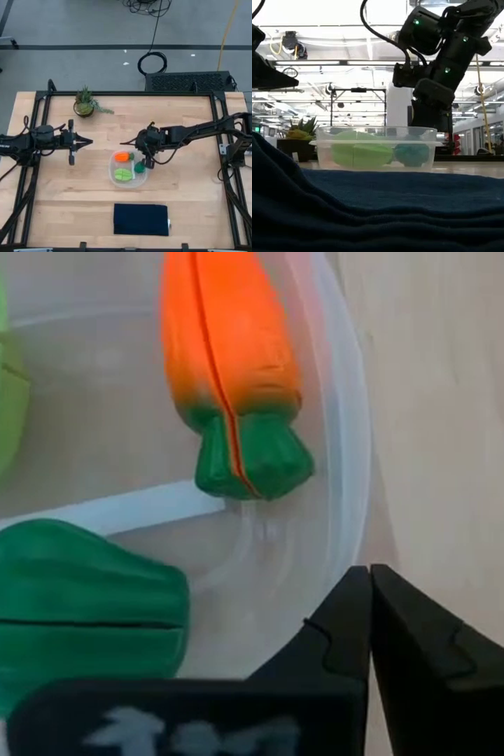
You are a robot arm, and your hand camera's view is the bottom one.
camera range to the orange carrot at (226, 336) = 12.2 cm.
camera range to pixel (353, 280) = 16.3 cm.
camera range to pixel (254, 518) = 15.3 cm.
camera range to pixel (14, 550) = 12.3 cm.
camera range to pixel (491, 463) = 14.7 cm.
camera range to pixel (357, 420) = 15.4 cm.
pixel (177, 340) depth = 12.4 cm.
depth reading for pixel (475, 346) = 15.4 cm.
